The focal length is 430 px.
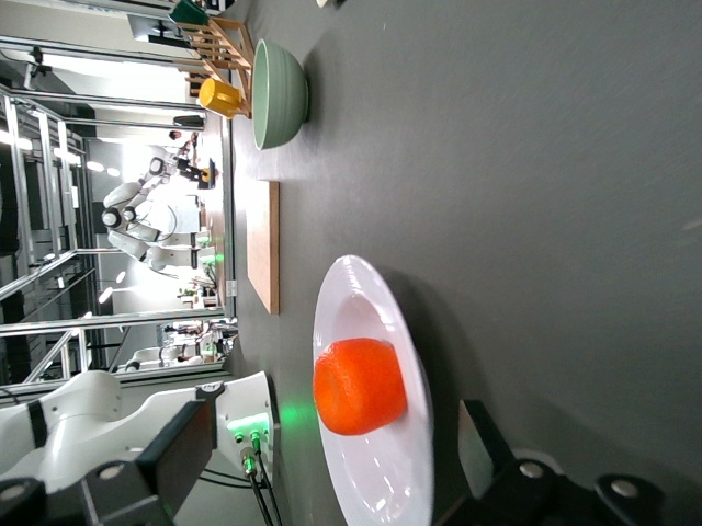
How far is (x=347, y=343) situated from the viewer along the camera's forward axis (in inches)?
12.00

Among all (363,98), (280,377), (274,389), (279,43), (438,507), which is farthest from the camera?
(274,389)

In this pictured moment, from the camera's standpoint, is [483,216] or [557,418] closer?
[557,418]

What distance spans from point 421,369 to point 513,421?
54mm

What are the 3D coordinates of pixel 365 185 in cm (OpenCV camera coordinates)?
(1.0, -6.9, 37.4)

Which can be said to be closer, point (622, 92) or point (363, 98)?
point (622, 92)

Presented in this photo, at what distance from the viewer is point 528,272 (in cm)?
19.7

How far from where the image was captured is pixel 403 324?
9.33 inches

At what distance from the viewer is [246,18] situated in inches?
39.91

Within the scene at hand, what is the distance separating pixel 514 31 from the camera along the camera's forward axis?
20.0 centimetres

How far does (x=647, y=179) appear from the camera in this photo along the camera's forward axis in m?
0.144

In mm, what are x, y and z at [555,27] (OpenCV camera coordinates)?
(85, -100, 177)

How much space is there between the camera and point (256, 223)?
2.922ft

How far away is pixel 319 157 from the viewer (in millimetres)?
499

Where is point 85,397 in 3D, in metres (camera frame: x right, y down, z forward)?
(-0.503, 0.248, 0.785)

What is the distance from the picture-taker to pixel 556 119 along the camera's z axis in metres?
0.179

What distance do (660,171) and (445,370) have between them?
0.542 feet

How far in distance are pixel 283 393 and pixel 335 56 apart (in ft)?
1.832

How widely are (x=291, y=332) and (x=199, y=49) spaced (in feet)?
2.728

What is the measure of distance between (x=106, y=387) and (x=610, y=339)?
36.36 inches

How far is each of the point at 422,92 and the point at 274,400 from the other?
28.14 inches

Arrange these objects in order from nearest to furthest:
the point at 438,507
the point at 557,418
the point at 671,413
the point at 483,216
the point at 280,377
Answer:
1. the point at 671,413
2. the point at 557,418
3. the point at 483,216
4. the point at 438,507
5. the point at 280,377

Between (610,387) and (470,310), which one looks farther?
(470,310)
